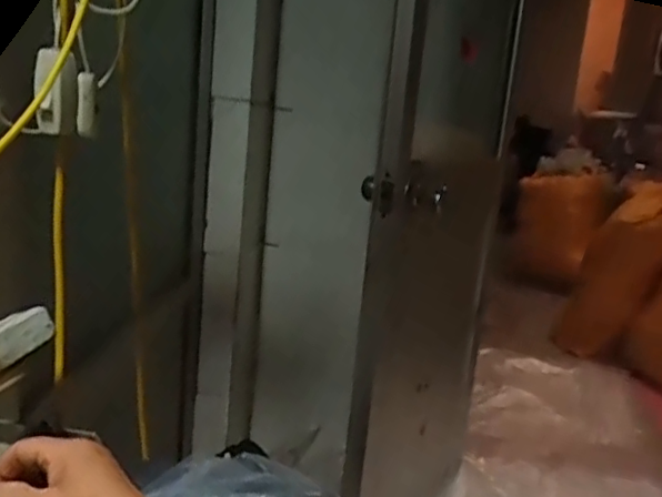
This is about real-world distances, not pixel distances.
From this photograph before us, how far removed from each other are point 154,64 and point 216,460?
0.82m

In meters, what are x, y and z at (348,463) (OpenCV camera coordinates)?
(0.032, 0.396, 1.199)

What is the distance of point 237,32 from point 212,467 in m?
0.90

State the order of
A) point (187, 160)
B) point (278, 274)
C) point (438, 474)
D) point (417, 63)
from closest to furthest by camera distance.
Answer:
1. point (417, 63)
2. point (187, 160)
3. point (438, 474)
4. point (278, 274)

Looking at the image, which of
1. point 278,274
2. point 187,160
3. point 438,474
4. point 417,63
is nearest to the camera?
point 417,63

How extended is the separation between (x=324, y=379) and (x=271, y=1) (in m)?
0.97

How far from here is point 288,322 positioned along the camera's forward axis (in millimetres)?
1766

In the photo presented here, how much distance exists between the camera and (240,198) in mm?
1357

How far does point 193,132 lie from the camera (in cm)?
125.0

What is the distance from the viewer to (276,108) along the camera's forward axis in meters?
1.48

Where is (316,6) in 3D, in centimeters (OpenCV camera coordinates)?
(-2.9, -46.5, 124.7)

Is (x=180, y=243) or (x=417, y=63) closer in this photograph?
(x=417, y=63)

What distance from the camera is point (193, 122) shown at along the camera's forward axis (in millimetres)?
1246

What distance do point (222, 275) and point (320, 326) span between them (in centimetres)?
43.4

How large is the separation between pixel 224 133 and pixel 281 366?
2.431 ft

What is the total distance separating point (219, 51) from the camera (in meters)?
1.23

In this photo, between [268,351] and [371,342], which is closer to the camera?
[371,342]

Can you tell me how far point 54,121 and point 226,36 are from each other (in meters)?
0.77

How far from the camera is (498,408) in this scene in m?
2.66

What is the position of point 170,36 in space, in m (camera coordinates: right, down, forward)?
(-0.282, -0.374, 1.144)

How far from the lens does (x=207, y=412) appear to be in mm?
1408

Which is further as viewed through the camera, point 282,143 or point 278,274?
point 278,274

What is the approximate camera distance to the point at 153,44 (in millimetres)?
1138
